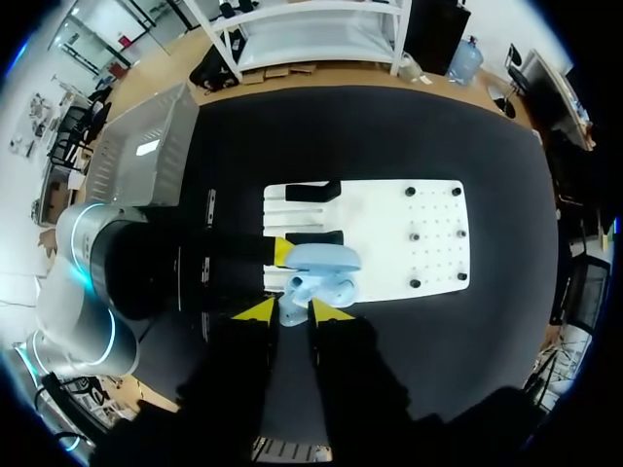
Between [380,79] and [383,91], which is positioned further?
[380,79]

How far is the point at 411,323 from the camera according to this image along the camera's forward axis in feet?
0.748

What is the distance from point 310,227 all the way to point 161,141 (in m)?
0.260

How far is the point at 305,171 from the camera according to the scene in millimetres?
279

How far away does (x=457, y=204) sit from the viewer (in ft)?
0.763

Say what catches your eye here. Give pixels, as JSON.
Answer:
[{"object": "pale earbud", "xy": [290, 312]}]

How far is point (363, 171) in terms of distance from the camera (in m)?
0.265

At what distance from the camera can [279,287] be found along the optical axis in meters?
0.261

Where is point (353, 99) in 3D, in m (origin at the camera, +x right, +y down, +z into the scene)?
(0.089, -0.209, 0.283)

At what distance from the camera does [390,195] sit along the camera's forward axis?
0.825 feet

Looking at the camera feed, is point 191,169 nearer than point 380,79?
Yes

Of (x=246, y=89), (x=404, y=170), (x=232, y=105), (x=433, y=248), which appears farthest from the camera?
(x=246, y=89)

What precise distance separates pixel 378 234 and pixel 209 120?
1.154 ft

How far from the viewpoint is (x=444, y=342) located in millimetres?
213

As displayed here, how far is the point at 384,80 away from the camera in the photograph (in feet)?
3.446

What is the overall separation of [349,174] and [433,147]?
149 mm

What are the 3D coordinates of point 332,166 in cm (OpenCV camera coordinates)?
(4.5, -8.3, 27.3)

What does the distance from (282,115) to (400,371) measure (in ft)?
1.434
